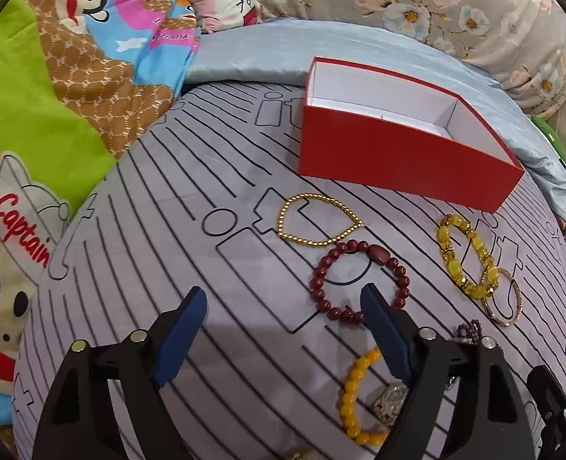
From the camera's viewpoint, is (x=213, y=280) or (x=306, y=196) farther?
(x=306, y=196)

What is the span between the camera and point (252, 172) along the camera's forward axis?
0.198 metres

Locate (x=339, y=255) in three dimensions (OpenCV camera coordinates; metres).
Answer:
(0.037, 0.017, 0.150)

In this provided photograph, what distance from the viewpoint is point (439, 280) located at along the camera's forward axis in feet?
0.466

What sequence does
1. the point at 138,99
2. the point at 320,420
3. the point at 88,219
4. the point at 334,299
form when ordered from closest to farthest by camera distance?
1. the point at 320,420
2. the point at 334,299
3. the point at 88,219
4. the point at 138,99

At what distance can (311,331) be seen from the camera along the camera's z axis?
12.5 centimetres

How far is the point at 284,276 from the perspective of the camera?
0.474ft

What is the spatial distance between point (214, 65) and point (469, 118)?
0.394 meters

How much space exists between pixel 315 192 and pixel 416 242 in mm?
91

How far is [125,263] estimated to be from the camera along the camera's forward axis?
141 millimetres

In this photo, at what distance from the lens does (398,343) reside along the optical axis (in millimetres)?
69

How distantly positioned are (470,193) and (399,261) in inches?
4.47

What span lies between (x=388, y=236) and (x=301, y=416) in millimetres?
134

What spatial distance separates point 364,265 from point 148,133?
278 mm

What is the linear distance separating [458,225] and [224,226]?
200 millimetres

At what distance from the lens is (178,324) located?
0.252 feet

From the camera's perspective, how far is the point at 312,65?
0.221 metres

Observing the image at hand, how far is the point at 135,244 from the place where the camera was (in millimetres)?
151

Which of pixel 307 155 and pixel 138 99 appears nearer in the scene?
pixel 307 155

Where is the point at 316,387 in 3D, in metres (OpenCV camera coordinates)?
(0.018, 0.086, 0.106)

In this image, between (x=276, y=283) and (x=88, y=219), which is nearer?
(x=276, y=283)

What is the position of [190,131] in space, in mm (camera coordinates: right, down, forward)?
(-106, -111, 237)

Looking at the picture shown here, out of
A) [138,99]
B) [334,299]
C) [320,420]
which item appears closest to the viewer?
[320,420]
